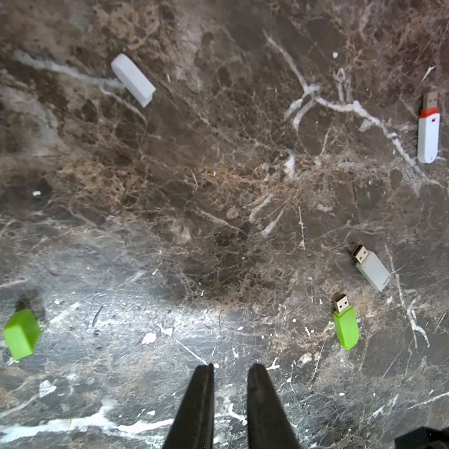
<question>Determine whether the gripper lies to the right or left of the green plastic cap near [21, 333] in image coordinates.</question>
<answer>Right.</answer>
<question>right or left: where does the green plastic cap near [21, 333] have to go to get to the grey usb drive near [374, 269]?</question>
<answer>Right.</answer>
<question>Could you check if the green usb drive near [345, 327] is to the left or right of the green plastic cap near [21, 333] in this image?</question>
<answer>Right.</answer>
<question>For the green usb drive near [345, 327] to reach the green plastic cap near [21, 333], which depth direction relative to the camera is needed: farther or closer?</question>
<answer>Closer.</answer>
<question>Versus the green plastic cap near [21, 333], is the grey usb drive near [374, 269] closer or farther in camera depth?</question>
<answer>Farther.</answer>
